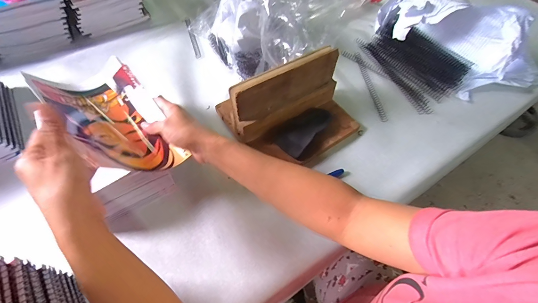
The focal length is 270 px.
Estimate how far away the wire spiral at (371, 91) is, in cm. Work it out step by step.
Endpoints: (359, 54), (387, 121)
Actual span ≈ 16.2 cm
Span in pixels = √((387 - 359)² + (121 - 54)²) = 73 px
Depth = focal length × actual span / span in pixels = 270 × 16.2 / 73 = 59.9 cm
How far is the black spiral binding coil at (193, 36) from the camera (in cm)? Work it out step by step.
Endpoints: (186, 18), (199, 58)
Actual span ≈ 10.4 cm
Span in pixels = √((199 - 186)² + (58 - 18)²) = 42 px
Depth = focal length × actual span / span in pixels = 270 × 10.4 / 42 = 66.9 cm
